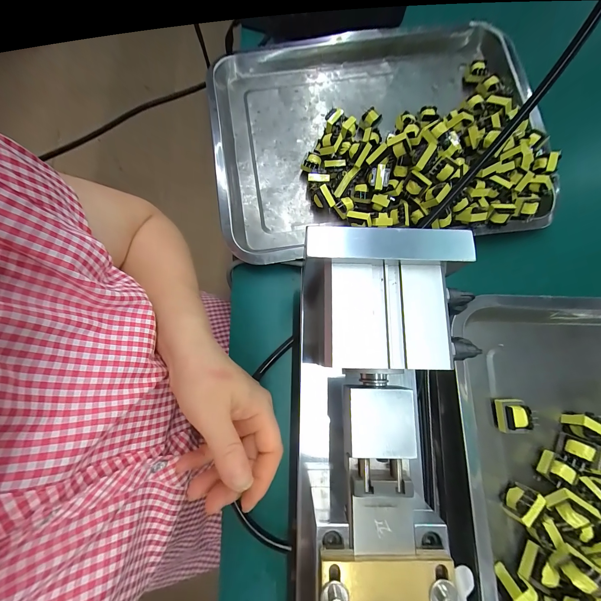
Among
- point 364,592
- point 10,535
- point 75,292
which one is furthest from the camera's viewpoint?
point 75,292

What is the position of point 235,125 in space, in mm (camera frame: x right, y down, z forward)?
(-81, -218, 333)

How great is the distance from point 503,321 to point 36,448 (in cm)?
34.2

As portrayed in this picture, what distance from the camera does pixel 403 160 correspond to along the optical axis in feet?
0.94

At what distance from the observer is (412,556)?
15.5cm

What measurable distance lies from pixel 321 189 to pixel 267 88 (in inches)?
6.96

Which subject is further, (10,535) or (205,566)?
(205,566)

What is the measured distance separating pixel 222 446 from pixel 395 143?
1.024ft

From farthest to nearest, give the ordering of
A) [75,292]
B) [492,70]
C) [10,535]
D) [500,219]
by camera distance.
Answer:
[492,70]
[500,219]
[75,292]
[10,535]

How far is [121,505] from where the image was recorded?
181 millimetres

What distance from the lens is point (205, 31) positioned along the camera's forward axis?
391 mm

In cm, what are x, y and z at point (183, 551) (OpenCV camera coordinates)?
(-13.9, 30.0, 32.0)

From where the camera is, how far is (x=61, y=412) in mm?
157

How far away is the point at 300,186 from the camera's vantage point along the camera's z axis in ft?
1.05

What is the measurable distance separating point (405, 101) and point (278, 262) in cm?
30.9

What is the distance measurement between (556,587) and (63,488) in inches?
13.01

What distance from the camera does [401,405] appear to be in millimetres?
167

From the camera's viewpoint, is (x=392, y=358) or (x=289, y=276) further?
(x=289, y=276)

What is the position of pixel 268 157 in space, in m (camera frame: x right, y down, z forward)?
(-0.039, -0.174, 0.327)

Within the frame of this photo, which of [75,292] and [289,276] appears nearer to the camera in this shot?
[75,292]

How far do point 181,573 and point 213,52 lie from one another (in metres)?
0.72

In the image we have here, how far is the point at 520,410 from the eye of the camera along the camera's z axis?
21.5 cm

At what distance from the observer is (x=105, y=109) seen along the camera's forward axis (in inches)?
41.50
